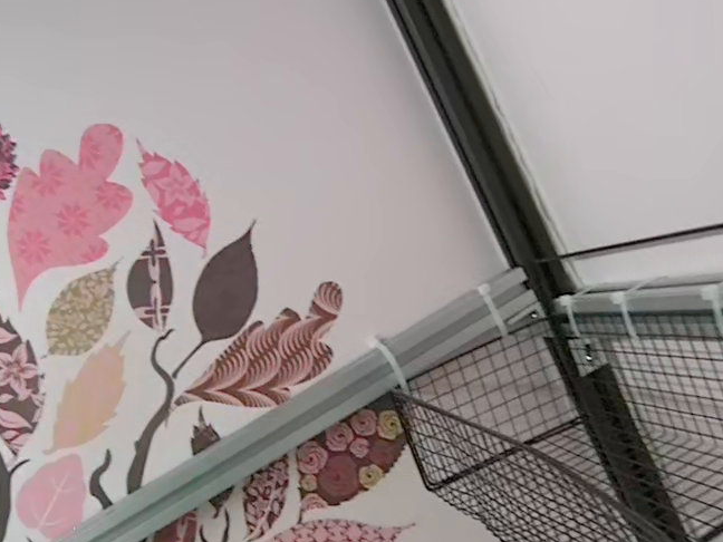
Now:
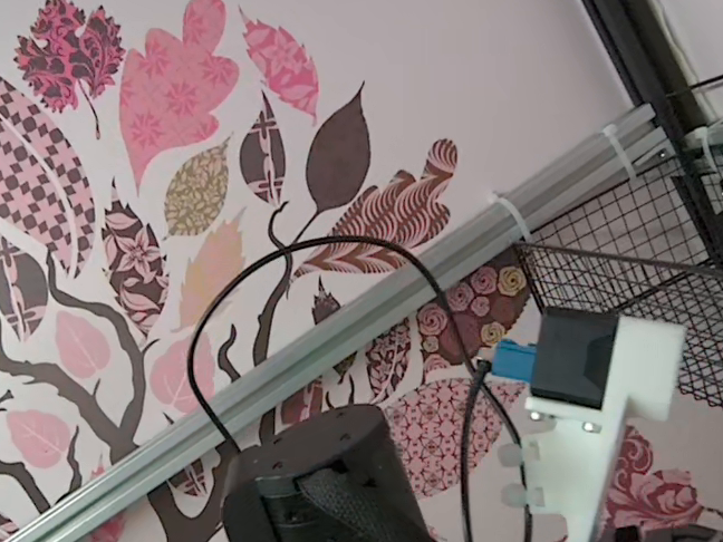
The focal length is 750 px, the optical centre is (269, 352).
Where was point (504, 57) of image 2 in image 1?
[390, 210]
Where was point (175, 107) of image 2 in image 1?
[65, 227]
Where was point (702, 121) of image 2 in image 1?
[568, 288]
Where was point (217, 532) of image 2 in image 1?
out of view
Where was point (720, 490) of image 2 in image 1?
out of view
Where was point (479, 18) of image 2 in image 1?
[367, 172]
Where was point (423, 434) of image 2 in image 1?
out of view
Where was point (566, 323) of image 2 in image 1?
moved
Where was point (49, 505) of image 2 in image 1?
out of view
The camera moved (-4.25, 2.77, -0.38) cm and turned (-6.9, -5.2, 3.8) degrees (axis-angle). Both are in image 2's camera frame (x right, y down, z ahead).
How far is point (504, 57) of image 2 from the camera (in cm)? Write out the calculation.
In image 1: (390, 210)
Lens distortion: small, but non-square pixels can throw off triangulation
Depth by eye ≈ 60.1 cm
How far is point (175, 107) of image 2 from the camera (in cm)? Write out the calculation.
In image 1: (65, 227)
Lens distortion: small, but non-square pixels can throw off triangulation
Depth by eye ≈ 60.6 cm
